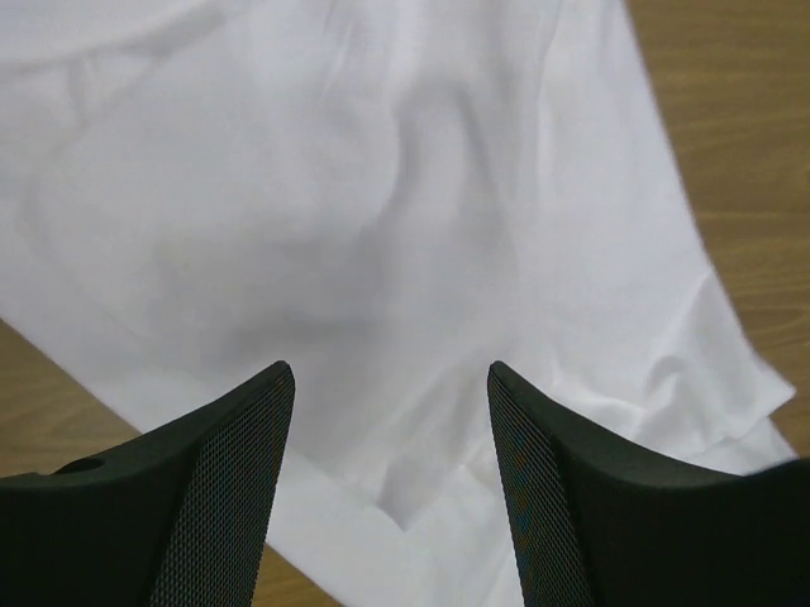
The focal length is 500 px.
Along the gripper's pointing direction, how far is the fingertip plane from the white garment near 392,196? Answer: 7.5 cm from the fingertips.
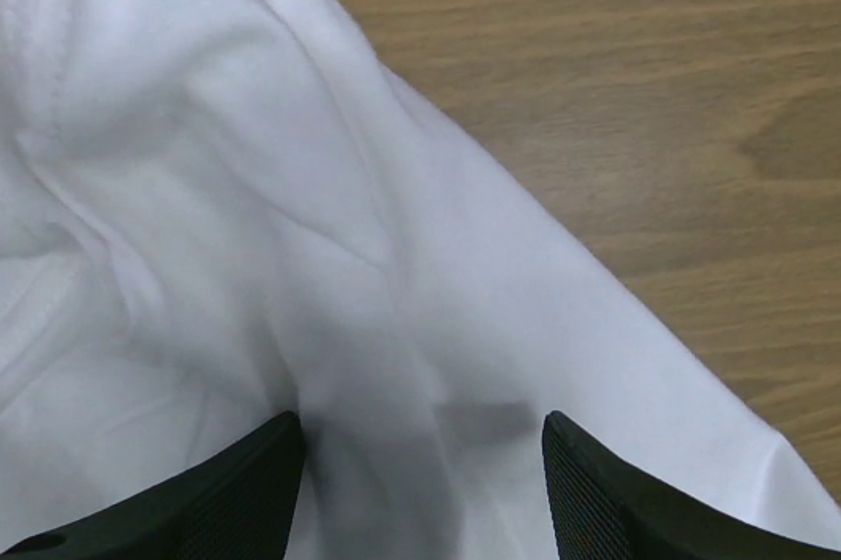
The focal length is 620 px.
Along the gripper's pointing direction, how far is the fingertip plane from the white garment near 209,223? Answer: 2.4 cm from the fingertips.
